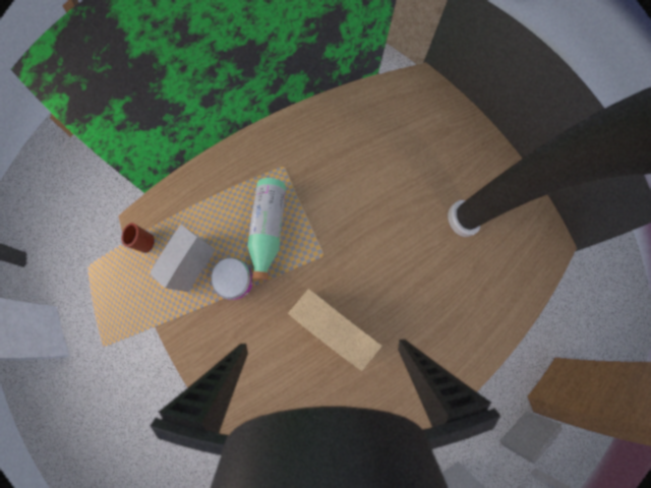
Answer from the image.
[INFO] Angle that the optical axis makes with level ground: 75°
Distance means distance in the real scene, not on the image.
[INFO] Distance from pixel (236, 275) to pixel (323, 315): 8 inches
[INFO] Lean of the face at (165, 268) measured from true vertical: 90°
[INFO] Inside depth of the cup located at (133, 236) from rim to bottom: 3 inches
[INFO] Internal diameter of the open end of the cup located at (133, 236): 2 inches
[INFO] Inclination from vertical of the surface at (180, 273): 1°
